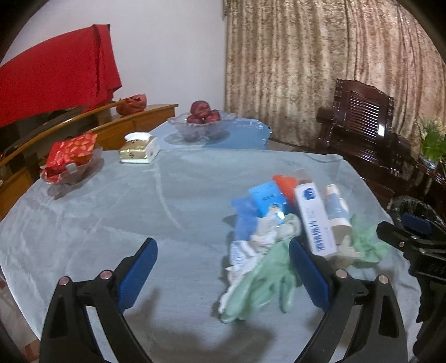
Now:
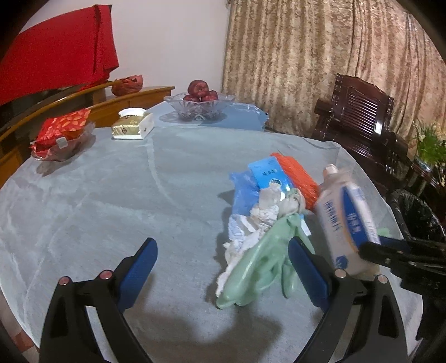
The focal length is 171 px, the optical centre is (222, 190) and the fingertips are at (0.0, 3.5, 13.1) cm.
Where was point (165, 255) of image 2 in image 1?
[175, 277]
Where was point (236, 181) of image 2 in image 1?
[237, 207]
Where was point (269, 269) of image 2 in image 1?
[268, 288]
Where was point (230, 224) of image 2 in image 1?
[232, 249]
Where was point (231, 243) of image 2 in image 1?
[232, 267]
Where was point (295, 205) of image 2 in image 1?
[291, 230]
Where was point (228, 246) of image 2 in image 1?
[230, 269]
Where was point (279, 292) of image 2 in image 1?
[277, 308]
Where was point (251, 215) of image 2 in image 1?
[250, 240]
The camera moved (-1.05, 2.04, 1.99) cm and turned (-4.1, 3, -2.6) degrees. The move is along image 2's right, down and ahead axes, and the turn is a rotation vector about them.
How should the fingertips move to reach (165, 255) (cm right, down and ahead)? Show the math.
In image 1: (175, 277)
Lens distortion: too large to triangulate
Depth: about 17.9 cm
Right of the camera: about -6.6 cm
Down from the camera: about 7.5 cm
Offset = (right, down, depth) - fingertips = (-6.6, 7.5, 17.9) - (0.0, 3.5, 13.1) = (-6.6, 4.0, 4.8) cm
Would the fingertips close on that exact spot? no
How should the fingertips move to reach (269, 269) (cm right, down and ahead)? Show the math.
In image 1: (268, 288)
Lens distortion: significant, but it mostly cancels in the depth
Corrected for the turn = (268, 288) rotated by (4.1, -3, 2.6) degrees = (253, 273)
Parallax in x = 253 - 269 = -16 px
Pixels from centre = 253 - 222 = 31 px
Depth = (focal length * move right - pixels from centre * move ahead) / parallax = (171 * (-1.05) - 31 * 1.99) / (-16) = (-179.55 - 61.69) / (-16) = -241.24 / (-16) = 15.1 cm
Right of the camera: about 4.6 cm
Down from the camera: about 7.8 cm
Offset = (right, down, depth) - fingertips = (4.6, 7.8, 15.1) - (0.0, 3.5, 13.1) = (4.6, 4.3, 2.0) cm
Would the fingertips close on that exact spot? no
